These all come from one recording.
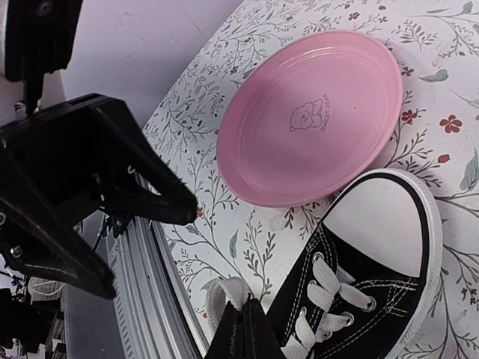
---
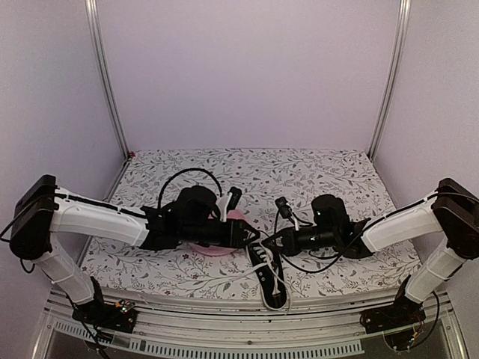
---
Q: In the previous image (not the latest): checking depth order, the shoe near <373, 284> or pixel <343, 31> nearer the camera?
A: The shoe near <373, 284> is closer to the camera.
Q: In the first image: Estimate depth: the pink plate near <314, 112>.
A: The depth is 9 inches.
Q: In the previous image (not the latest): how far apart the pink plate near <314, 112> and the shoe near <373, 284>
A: Estimated: 7 inches.
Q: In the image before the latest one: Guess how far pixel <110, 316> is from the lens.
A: I'd estimate 14 inches.
